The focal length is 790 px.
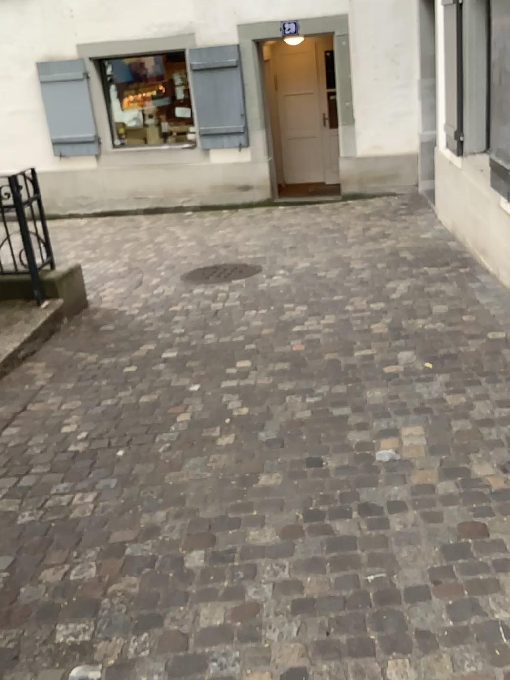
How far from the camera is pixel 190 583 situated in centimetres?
254

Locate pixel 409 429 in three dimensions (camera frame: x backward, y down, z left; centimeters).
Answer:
(-336, 38, -66)

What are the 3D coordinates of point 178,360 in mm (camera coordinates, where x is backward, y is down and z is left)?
(-4644, 118, 448)

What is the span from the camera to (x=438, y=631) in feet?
7.07

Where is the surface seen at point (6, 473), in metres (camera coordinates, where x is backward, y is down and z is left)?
(-3.50, 0.59, 1.09)

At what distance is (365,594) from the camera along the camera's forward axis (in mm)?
2356

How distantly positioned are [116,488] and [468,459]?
4.62 feet

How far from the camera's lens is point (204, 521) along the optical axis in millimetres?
2900

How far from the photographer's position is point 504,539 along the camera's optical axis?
2491 millimetres

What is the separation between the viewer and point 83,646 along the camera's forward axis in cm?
232

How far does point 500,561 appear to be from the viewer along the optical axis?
2.39m

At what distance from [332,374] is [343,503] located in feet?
4.25

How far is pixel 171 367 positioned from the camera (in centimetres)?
454

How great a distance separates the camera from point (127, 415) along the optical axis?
13.0ft
